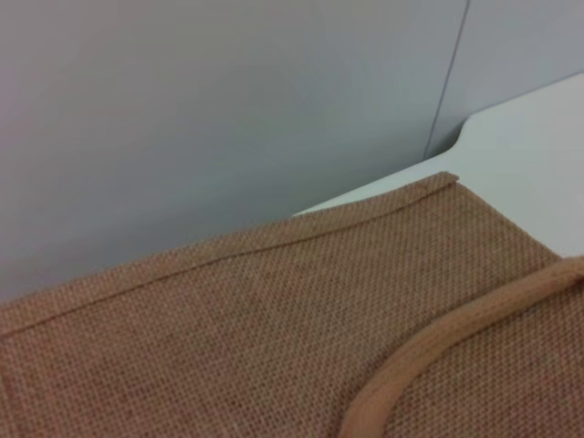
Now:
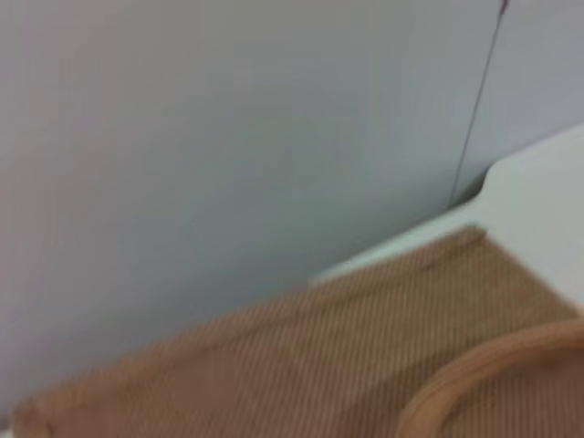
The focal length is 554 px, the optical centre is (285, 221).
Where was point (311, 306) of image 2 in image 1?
[277, 240]
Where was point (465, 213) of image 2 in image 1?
[438, 165]
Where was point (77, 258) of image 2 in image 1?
[31, 179]
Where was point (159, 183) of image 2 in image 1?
[120, 104]
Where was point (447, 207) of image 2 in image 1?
[420, 163]
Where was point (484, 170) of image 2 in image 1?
[460, 123]
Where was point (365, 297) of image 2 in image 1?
[333, 235]
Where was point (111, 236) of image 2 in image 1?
[68, 159]
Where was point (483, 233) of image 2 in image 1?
[453, 180]
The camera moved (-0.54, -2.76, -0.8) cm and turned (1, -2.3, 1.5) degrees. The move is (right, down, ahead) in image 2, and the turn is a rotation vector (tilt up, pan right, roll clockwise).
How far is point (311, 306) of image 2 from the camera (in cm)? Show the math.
Same point in image 1: (277, 240)
Lens distortion: small
With the camera's turn undone = (277, 240) rotated by (-1, 2.3, -1.5) degrees = (300, 250)
Disparity in y = 250 − 306 = -56 px
Pixels from centre = 250 − 221 = 29 px
Depth = (focal length × move down − pixels from centre × move ahead) ÷ disparity = (554 × (-2.76) − 29 × (-0.8)) ÷ (-56) = (-1529.04 − (-23.2)) ÷ (-56) = -1505.84 ÷ (-56) = 26.9 cm
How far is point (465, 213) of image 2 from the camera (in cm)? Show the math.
Same point in image 1: (438, 165)
Lens distortion: small
With the camera's turn undone = (438, 165) rotated by (-1, 2.3, -1.5) degrees = (461, 170)
Disparity in y = 170 − 213 = -43 px
Pixels from centre = 170 − 221 = -51 px
Depth = (focal length × move down − pixels from centre × move ahead) ÷ disparity = (554 × (-2.76) − (-51) × (-0.8)) ÷ (-43) = (-1529.04 − 40.8) ÷ (-43) = -1569.84 ÷ (-43) = 36.5 cm
